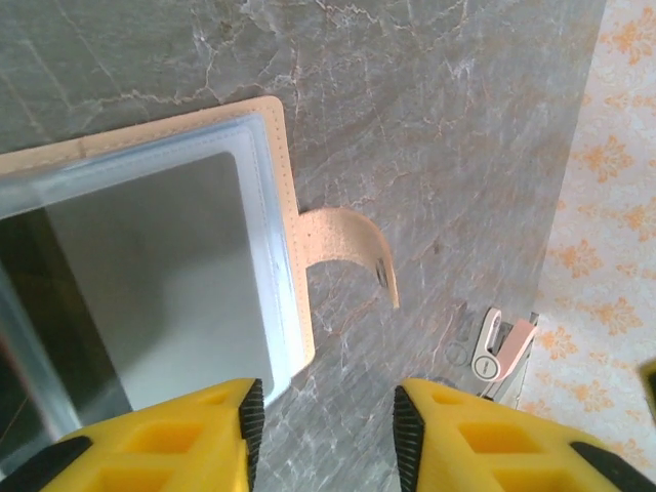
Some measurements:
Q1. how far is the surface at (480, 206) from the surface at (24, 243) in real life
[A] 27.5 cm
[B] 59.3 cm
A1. A

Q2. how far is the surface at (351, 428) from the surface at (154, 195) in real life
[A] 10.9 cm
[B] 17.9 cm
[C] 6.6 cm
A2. B

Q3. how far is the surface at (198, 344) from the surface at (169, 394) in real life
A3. 1.5 cm

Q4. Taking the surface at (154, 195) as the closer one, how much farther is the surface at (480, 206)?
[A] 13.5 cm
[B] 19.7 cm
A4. B

